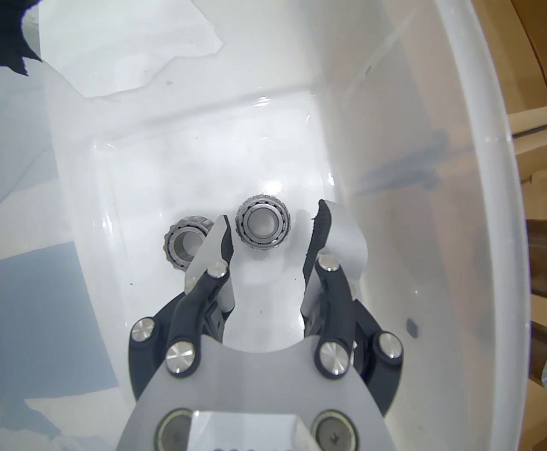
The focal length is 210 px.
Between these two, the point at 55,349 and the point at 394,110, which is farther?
the point at 55,349

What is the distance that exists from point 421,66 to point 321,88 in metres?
0.087

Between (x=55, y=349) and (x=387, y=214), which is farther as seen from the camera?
(x=55, y=349)

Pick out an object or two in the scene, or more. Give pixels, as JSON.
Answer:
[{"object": "clear bin", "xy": [483, 205]}]

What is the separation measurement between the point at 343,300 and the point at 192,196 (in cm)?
11.8

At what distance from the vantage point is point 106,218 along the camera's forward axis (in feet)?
0.481

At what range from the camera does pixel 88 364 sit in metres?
0.150

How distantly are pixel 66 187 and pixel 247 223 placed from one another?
0.462 feet

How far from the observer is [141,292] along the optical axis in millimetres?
148

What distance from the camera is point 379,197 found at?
104 millimetres

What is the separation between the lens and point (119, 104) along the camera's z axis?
0.144 metres

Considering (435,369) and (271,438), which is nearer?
(271,438)

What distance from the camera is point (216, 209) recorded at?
0.146m

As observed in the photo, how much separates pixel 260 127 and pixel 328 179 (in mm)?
61

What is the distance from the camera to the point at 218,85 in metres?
0.143

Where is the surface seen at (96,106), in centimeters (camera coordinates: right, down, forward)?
(-12.7, -8.2, 14.4)

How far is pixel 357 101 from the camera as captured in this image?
105mm

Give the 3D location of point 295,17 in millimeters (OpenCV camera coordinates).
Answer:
(20, -143, 138)
